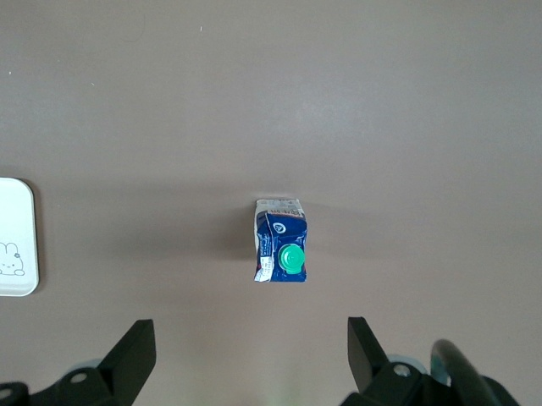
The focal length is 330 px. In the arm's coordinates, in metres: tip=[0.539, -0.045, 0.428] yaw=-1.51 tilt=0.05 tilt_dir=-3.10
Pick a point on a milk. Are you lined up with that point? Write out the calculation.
Milk: pixel (280, 240)
Where the gripper would land: (263, 212)
Gap right in the picture ≈ 0.022 m
Gap up in the picture ≈ -0.026 m
Picture right, in the arm's axes = (cos(yaw), sin(yaw)) = (cos(-1.51), sin(-1.51)) = (0.061, -0.998)
Picture up, in the arm's axes = (-sin(yaw), cos(yaw)) = (0.998, 0.061)
Move = gap right × picture right + gap up × picture up = 0.022 × (0.061, -0.998) + (-0.026) × (0.998, 0.061) = (-0.025, -0.024) m
New position = tip + move = (0.539, -0.045) + (-0.025, -0.024) = (0.514, -0.069) m
Length of the move = √((-0.025)² + (-0.024)²) = 0.035 m
Lined up (within 0.02 m)? 0.035 ≥ 0.02, so no
